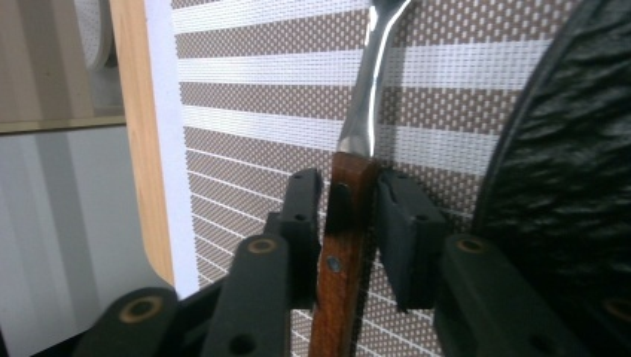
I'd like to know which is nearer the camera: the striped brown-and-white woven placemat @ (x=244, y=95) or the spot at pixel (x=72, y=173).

striped brown-and-white woven placemat @ (x=244, y=95)

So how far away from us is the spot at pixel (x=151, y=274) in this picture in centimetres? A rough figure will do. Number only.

123

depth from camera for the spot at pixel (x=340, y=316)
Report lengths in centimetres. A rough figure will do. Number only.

10

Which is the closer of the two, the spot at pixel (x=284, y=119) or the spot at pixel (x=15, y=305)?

spot at pixel (x=284, y=119)

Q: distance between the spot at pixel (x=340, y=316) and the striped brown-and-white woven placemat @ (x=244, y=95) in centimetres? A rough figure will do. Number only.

10

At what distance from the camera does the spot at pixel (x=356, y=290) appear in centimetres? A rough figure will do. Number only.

10

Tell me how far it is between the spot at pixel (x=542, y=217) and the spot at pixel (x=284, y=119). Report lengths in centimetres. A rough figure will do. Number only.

9

